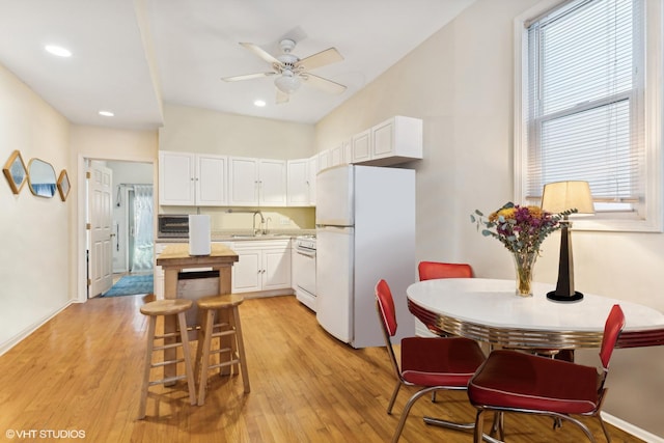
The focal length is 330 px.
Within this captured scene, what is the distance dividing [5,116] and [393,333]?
389cm

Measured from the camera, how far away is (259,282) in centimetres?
486

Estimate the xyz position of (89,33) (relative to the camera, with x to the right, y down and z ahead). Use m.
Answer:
(-1.82, -1.41, 2.48)

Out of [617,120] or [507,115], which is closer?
[617,120]

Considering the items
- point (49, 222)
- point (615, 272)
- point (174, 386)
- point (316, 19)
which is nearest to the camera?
point (615, 272)

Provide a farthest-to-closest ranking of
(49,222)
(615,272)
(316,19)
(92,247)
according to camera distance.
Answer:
(92,247)
(49,222)
(316,19)
(615,272)

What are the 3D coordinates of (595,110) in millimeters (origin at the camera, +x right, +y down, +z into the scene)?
(1675, -707, 2094)

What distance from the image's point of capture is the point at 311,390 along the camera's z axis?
7.61ft

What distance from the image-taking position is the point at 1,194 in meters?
2.94

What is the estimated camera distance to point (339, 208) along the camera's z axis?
10.2 ft

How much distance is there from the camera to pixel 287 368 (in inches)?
104

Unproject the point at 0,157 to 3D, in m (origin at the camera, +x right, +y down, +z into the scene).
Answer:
(-2.96, -0.57, 2.93)

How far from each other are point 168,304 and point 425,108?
2.95 meters

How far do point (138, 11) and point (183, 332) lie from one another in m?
2.28

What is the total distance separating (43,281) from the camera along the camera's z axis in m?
3.74

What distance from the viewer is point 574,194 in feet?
5.73

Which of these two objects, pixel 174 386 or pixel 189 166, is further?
pixel 189 166

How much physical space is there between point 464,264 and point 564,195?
122 centimetres

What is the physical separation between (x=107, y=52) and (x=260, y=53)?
127 centimetres

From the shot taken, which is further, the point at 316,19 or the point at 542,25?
the point at 316,19

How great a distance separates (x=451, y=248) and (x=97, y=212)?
5.18m

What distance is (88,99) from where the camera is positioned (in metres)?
3.77

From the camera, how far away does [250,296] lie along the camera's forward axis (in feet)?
16.1
